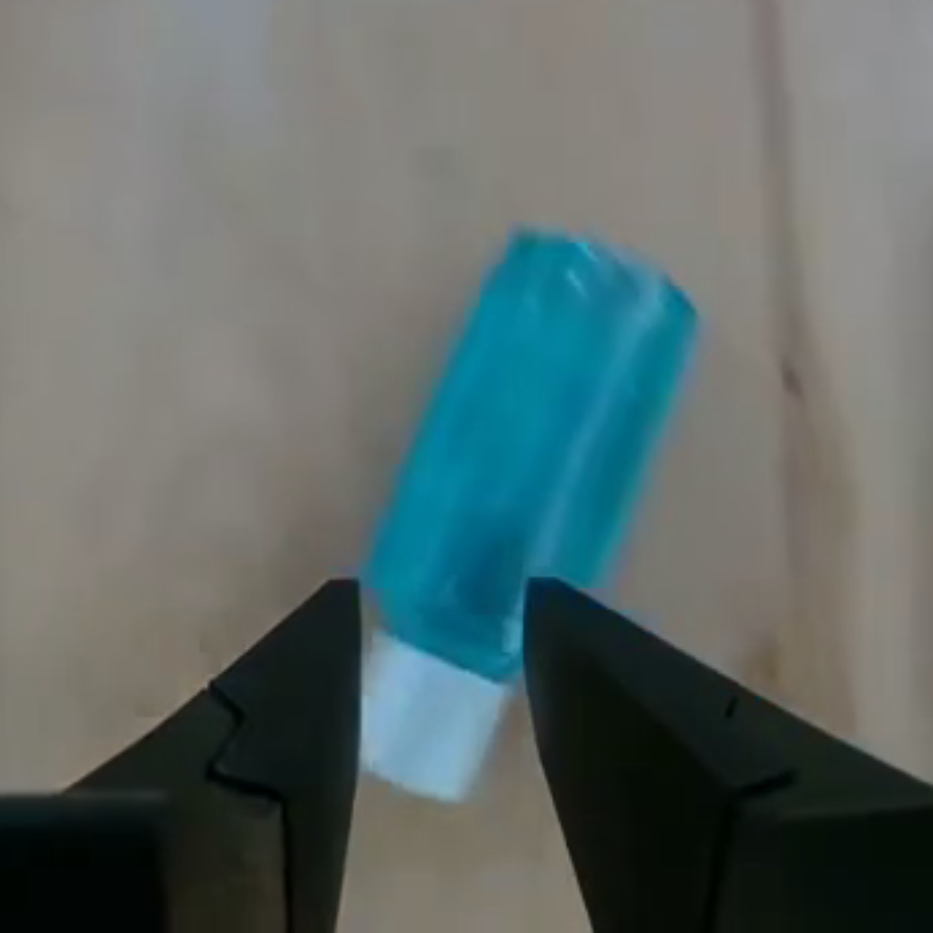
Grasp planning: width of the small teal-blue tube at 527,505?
3.8 centimeters

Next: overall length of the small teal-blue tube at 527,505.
9.3 centimeters

